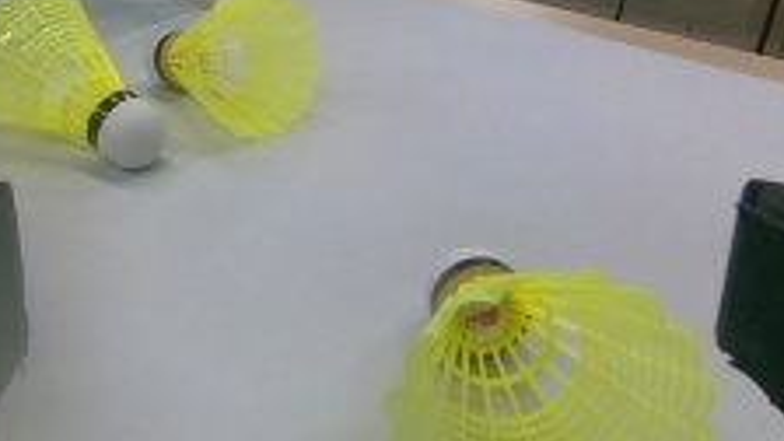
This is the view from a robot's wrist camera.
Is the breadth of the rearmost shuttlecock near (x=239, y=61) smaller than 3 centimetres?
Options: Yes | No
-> No
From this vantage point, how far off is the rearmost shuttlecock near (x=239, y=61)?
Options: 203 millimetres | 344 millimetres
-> 344 millimetres
